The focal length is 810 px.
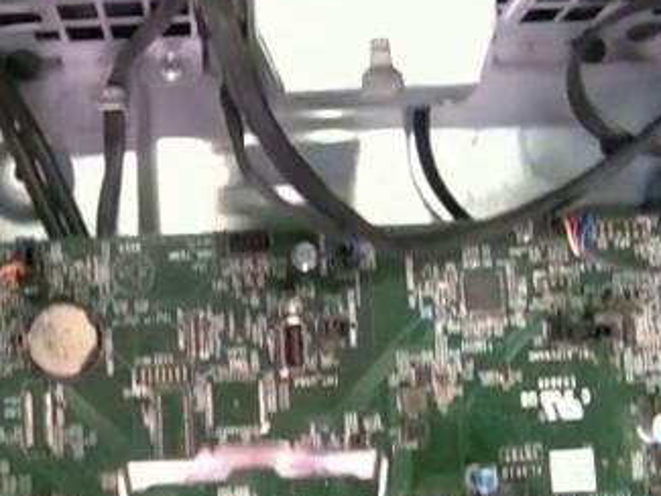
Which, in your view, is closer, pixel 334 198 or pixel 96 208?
pixel 334 198

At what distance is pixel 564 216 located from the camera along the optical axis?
0.775ft

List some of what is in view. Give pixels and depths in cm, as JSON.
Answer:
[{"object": "cpu cover", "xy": [257, 464], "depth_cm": 22.0}]

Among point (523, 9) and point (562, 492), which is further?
point (523, 9)

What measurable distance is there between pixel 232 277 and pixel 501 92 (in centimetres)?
10.7

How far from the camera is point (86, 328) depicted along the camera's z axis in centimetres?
22.1

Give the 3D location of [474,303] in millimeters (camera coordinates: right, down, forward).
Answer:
(42, 17, 244)

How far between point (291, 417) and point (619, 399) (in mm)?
96

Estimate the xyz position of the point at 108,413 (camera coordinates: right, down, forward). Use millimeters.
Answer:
(-63, 47, 223)

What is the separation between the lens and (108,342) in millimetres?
227

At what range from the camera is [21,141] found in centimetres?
24.3

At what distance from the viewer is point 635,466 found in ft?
0.79

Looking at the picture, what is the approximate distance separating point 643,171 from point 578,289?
4.9 cm

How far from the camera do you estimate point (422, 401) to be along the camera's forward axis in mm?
235

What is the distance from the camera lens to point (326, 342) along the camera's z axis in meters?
0.24

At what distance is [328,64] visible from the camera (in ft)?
0.54

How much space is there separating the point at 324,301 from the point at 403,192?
0.05 meters

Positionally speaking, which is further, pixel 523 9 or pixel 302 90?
pixel 523 9
